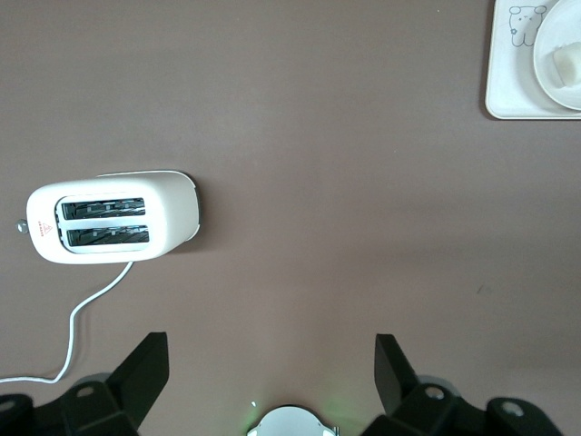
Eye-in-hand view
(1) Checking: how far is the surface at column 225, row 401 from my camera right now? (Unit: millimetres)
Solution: The surface at column 225, row 401 sits about 750 millimetres away.
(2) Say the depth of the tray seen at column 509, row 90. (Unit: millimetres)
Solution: Around 604 millimetres.
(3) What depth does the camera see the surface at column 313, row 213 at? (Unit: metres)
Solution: Depth: 0.67 metres.
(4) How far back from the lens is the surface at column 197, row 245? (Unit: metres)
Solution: Approximately 0.69 metres.
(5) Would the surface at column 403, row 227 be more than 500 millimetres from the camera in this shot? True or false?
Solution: true
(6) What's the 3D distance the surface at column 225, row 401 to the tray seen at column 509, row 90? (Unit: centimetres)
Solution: 82 centimetres or so.
